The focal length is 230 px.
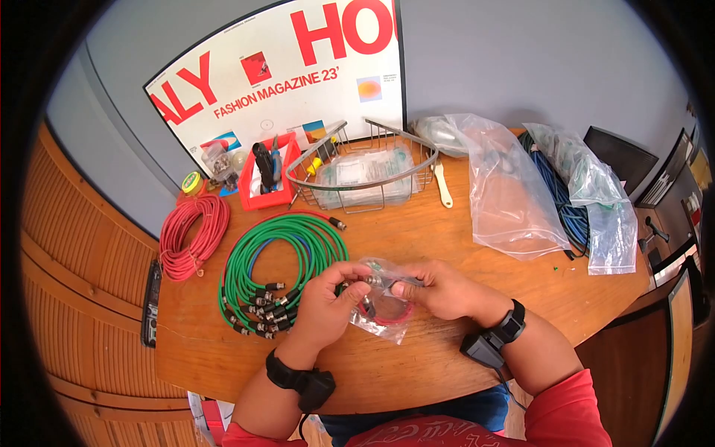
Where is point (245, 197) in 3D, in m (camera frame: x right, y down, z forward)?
(-0.271, -0.096, 0.447)

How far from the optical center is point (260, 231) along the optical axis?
17.44 inches

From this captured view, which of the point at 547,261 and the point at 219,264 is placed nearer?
the point at 547,261

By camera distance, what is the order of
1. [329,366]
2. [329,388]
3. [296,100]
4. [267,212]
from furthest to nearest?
[267,212], [296,100], [329,366], [329,388]

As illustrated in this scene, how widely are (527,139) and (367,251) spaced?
1.737ft

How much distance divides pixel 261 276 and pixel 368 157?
0.337 m

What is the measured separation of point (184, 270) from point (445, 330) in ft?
1.816

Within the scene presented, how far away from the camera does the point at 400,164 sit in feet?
1.490

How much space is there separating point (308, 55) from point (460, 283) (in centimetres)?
48.2

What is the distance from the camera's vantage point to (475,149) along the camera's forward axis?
40.9cm

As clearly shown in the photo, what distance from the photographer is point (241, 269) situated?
1.357 ft

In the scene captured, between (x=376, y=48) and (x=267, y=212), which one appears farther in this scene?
(x=267, y=212)

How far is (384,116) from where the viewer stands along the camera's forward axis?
48.8cm

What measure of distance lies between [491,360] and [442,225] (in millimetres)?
255

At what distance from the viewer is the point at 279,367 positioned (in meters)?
0.250

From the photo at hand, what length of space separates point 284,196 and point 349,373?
35.7 cm

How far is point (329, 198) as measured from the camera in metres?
0.437

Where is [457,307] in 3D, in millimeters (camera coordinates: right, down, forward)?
(112, 82, 262)

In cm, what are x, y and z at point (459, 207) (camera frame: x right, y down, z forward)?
(18.1, -6.6, 42.4)

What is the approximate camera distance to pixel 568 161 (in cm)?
32.8

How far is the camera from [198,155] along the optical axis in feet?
1.544

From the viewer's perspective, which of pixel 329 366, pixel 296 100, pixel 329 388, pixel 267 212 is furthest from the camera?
pixel 267 212

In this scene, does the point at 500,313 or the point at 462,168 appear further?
the point at 462,168
